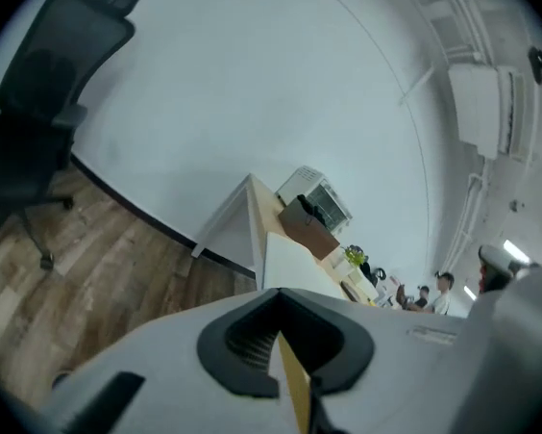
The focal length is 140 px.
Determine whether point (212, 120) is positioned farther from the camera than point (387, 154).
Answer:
No
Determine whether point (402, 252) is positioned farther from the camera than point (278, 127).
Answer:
Yes
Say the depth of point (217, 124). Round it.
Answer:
Approximately 27 inches
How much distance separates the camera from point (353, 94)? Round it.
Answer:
Approximately 27 inches
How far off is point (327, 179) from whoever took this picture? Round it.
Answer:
Approximately 26 inches
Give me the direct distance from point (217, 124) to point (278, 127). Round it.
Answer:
Approximately 13 inches
